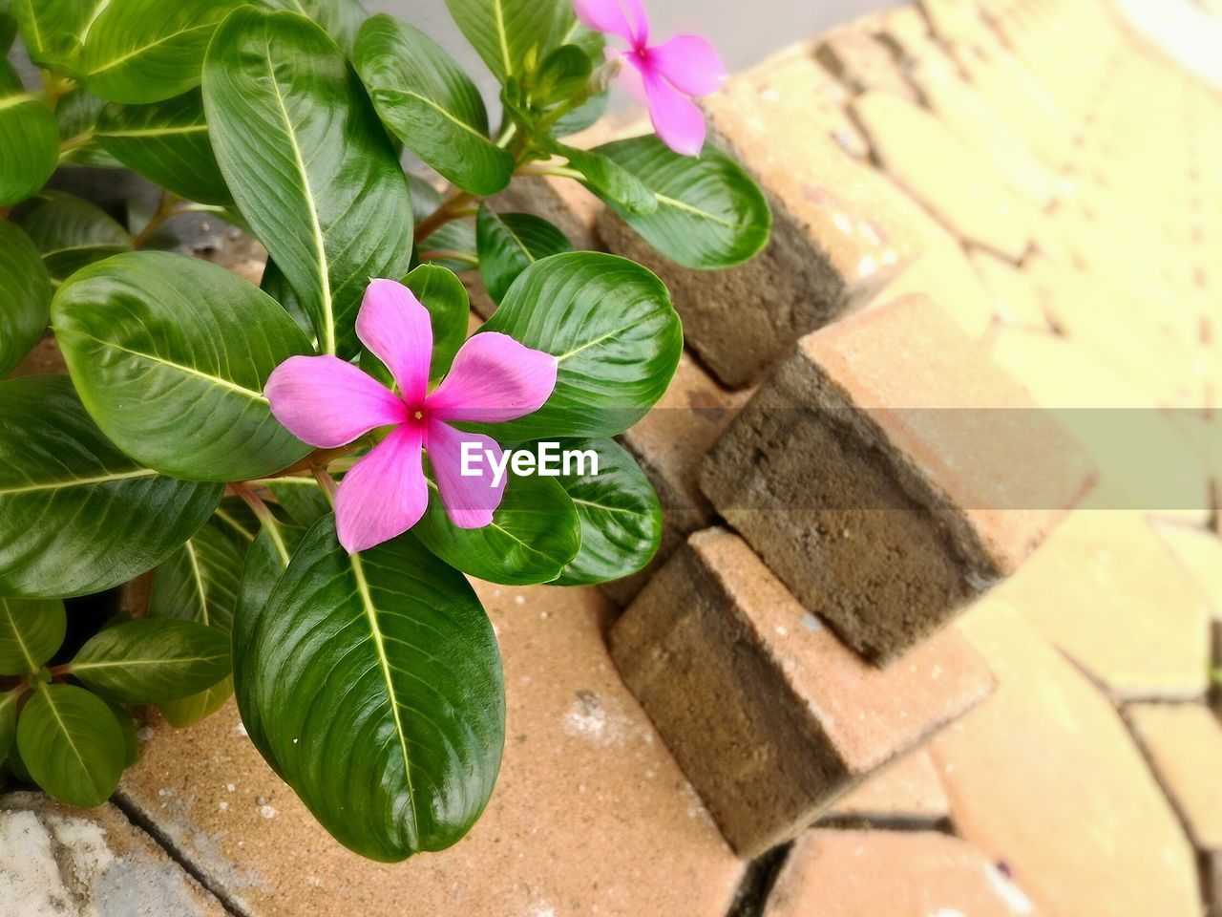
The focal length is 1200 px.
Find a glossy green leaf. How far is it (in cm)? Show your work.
Position in the image: (306, 164)
Edge pixels: (245, 8), (358, 348)
Size in pixels = √((358 − 245)² + (348 − 8)²) = 358 px
Physical size ≈ 6.2 cm
Depth = focal length × physical size / size in pixels = 1200 × 6.2 / 358 = 20.8 cm
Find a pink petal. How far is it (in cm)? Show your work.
Position in the image: (330, 400)
Edge pixels: (264, 388), (407, 415)
Size in pixels = √((407 − 264)² + (415 − 388)²) = 146 px
Physical size ≈ 2.1 cm
Depth = focal length × physical size / size in pixels = 1200 × 2.1 / 146 = 17.3 cm
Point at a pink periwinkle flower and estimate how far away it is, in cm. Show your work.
Position in the image: (410, 415)
Edge pixels: (301, 439), (555, 373)
Size in pixels = √((555 − 301)² + (439 − 373)²) = 262 px
Physical size ≈ 4.0 cm
Depth = focal length × physical size / size in pixels = 1200 × 4.0 / 262 = 18.3 cm
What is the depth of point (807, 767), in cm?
28.2
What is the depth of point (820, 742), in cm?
27.7
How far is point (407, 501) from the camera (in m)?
0.182
